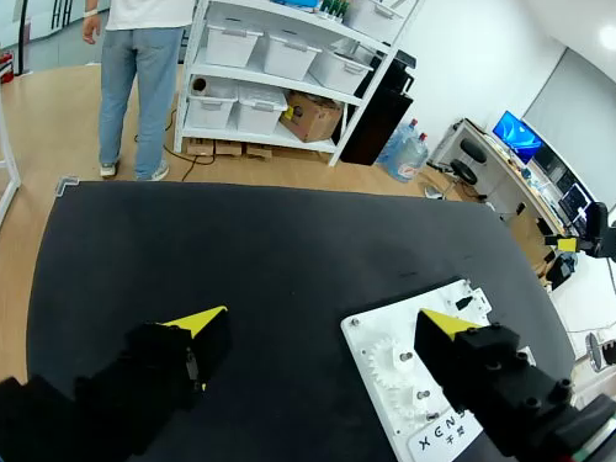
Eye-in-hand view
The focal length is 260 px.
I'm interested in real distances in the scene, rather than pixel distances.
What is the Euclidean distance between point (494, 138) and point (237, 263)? 10.7 feet
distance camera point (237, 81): 4.4 feet
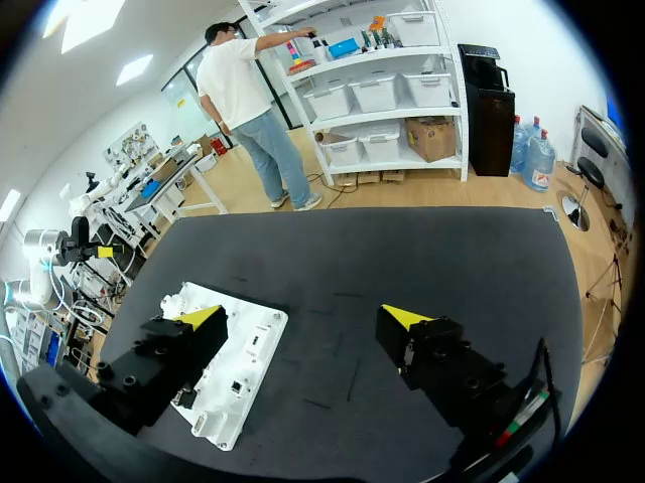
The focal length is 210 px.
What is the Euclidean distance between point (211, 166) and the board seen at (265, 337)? 12.2 feet
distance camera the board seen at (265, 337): 0.9 feet
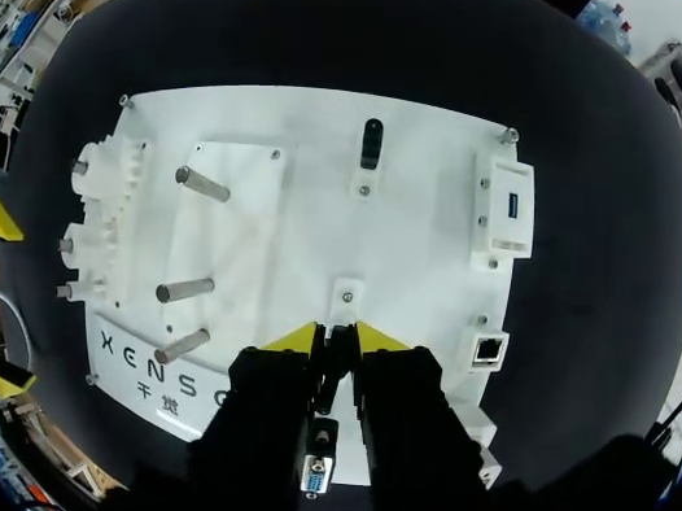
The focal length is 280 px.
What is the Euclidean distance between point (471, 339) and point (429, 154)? 0.3 feet
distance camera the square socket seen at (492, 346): 0.4 feet
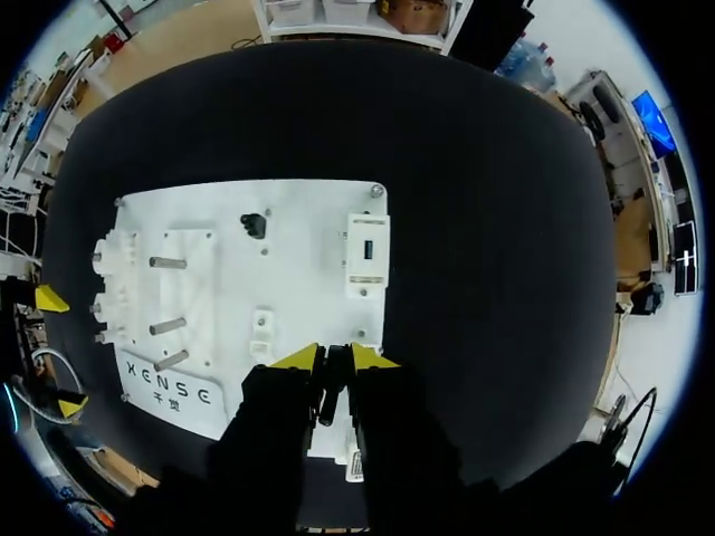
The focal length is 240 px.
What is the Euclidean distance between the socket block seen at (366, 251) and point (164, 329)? 0.5 feet
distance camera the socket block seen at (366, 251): 0.5 feet
